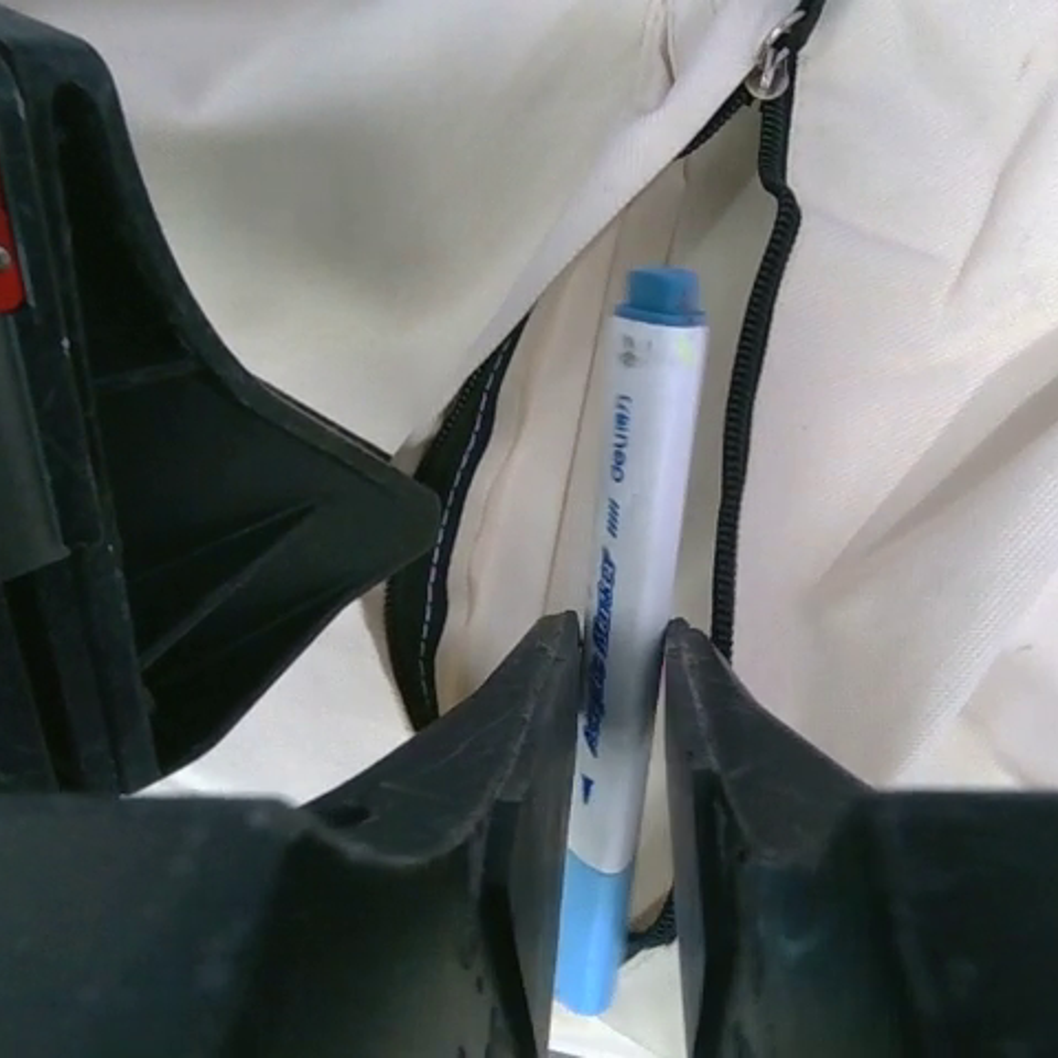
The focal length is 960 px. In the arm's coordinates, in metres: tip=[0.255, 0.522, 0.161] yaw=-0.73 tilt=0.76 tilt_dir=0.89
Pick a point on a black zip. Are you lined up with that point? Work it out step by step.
Black zip: at (757, 331)
Where the gripper would land if lowered straight down: (616, 639)
Gap right in the picture ~ 0.024 m
Gap up in the picture ~ 0.050 m
Picture right, in the arm's axes = (cos(yaw), sin(yaw)) = (cos(-0.73), sin(-0.73)) = (0.745, -0.667)
Picture up, in the arm's axes = (-sin(yaw), cos(yaw)) = (0.667, 0.745)
Move = gap right * picture right + gap up * picture up = 0.024 * (0.745, -0.667) + 0.050 * (0.667, 0.745) = (0.051, 0.021) m
New position = tip + move = (0.255, 0.522) + (0.051, 0.021) = (0.306, 0.543) m
Distance to move = sqrt(0.051**2 + 0.021**2) = 0.055 m
Lined up (within 0.02 m)? 0.055 >= 0.02, so no
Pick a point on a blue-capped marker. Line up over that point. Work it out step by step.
Blue-capped marker: at (640, 474)
Where the gripper would land if lowered straight down: (616, 639)
Gap right in the picture ~ 0.004 m
Gap up in the picture ~ 0.027 m
Picture right, in the arm's axes = (cos(yaw), sin(yaw)) = (cos(-0.73), sin(-0.73)) = (0.745, -0.667)
Picture up, in the arm's axes = (-sin(yaw), cos(yaw)) = (0.667, 0.745)
Move = gap right * picture right + gap up * picture up = 0.004 * (0.745, -0.667) + 0.027 * (0.667, 0.745) = (0.021, 0.017) m
New position = tip + move = (0.255, 0.522) + (0.021, 0.017) = (0.276, 0.539) m
Distance to move = sqrt(0.021**2 + 0.017**2) = 0.027 m
Lined up before moving (within 0.02 m)? 0.027 >= 0.02, so no
